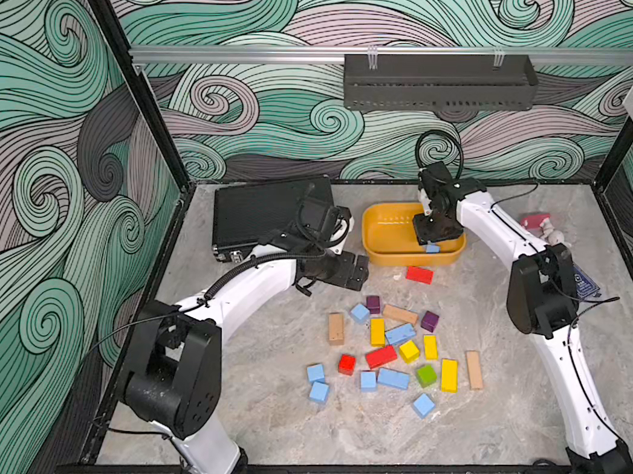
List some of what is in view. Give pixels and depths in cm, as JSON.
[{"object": "purple cube", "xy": [430, 320], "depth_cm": 94.7}, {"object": "red cube", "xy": [346, 364], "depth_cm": 88.3}, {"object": "blue cube", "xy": [423, 406], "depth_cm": 82.4}, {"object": "wooden block angled", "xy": [389, 311], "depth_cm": 97.6}, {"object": "wooden block", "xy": [475, 364], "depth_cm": 89.1}, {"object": "red long block", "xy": [386, 354], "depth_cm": 91.1}]
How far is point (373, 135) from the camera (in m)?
1.169
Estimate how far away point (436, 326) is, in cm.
95.3
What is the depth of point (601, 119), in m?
1.127
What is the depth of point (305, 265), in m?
0.653
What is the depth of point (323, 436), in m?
0.812
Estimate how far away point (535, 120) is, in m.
1.125
